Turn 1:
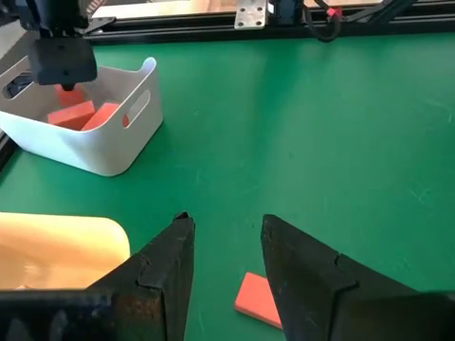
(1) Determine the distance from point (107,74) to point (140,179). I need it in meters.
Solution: 0.161m
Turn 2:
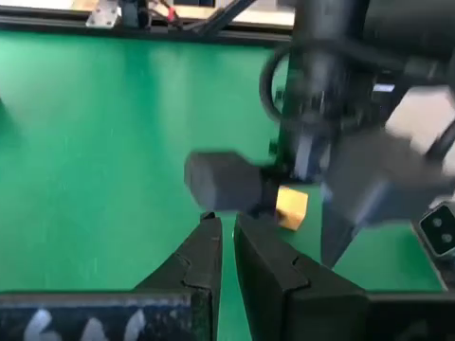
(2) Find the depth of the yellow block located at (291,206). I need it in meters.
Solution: 0.328m
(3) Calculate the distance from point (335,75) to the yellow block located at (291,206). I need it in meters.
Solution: 0.165m
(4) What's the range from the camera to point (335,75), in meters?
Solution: 0.192m
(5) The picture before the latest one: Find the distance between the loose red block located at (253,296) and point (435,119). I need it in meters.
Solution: 0.303m
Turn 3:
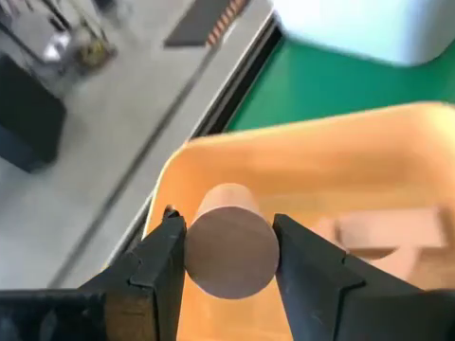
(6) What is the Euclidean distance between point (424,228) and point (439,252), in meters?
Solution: 0.016m
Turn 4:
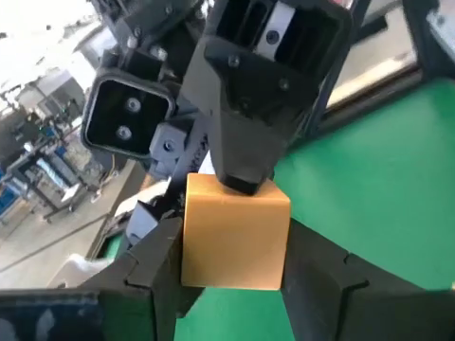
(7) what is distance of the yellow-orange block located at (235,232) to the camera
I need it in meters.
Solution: 0.092m
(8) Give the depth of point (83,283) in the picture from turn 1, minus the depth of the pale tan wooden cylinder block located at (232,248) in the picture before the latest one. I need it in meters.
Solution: 0.172m
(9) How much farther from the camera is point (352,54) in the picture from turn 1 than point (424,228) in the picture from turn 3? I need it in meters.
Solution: 0.262m
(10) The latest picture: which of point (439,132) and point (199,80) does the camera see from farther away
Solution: point (439,132)
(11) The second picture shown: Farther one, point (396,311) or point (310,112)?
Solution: point (310,112)
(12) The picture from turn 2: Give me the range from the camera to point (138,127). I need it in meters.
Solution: 0.405m
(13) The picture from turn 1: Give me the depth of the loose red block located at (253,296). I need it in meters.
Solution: 0.250m
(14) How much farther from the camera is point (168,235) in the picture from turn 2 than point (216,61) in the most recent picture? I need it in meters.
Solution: 0.170m
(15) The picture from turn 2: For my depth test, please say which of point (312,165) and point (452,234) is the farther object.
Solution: point (452,234)
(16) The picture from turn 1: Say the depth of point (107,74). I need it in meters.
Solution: 0.400m
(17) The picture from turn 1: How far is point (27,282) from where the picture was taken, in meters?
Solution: 0.270m
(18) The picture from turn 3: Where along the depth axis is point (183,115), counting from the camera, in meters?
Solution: 1.755m
